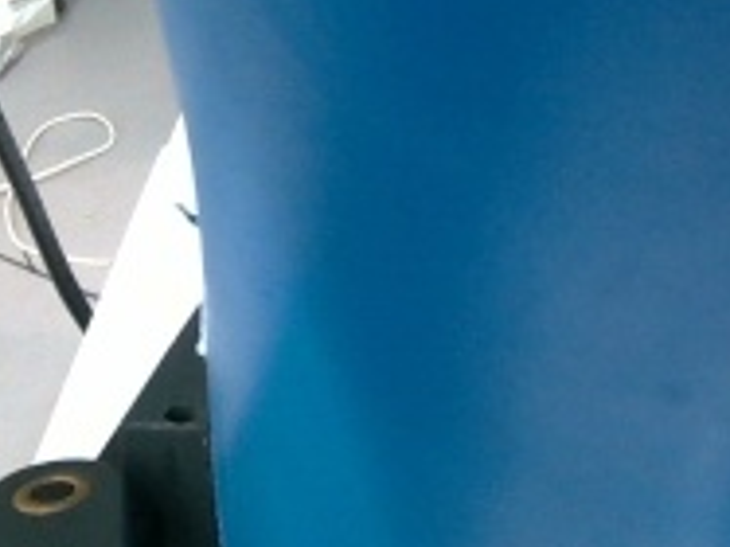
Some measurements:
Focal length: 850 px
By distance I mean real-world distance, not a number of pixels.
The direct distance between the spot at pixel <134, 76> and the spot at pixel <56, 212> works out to 0.51m.
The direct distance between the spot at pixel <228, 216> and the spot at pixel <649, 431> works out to 0.03m.
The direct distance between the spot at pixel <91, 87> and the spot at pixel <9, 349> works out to 0.77m.
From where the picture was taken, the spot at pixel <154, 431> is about 0.08m away.
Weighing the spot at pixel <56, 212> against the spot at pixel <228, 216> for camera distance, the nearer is the spot at pixel <228, 216>.
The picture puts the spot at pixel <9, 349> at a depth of 1.36m.
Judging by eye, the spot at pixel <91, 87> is 1.91m from the camera.
